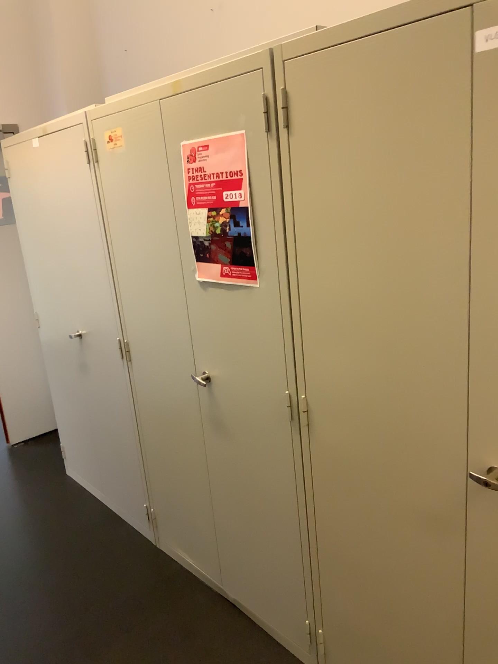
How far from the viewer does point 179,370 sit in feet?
6.68

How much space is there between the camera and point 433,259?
1141 millimetres

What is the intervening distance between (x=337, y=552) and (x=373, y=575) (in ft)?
0.42

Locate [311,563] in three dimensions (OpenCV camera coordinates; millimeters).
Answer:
(195, 734, 1704)

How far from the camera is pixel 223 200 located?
1.60 meters

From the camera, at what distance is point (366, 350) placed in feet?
4.39

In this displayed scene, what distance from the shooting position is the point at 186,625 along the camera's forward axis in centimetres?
206

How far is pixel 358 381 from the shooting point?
1.38 m

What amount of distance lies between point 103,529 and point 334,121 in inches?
88.4

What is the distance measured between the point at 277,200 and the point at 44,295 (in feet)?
6.15

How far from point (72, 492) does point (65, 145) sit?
6.07 ft

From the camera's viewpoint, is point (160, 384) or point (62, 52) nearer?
point (160, 384)

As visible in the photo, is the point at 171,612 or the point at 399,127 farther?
the point at 171,612

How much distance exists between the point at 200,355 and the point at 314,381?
54 cm

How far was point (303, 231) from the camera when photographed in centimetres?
139

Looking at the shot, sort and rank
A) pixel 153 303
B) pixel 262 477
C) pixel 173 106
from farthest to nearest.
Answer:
1. pixel 153 303
2. pixel 262 477
3. pixel 173 106

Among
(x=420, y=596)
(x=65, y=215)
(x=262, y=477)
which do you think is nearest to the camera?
(x=420, y=596)

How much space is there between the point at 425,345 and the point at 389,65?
584 millimetres

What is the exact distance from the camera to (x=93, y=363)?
8.57ft

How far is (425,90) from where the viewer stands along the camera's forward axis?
107cm

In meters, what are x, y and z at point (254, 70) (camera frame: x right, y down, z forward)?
(0.02, -0.64, 1.39)

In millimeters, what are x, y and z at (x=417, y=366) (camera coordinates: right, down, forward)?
(379, 92, 1234)

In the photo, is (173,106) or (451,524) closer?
(451,524)
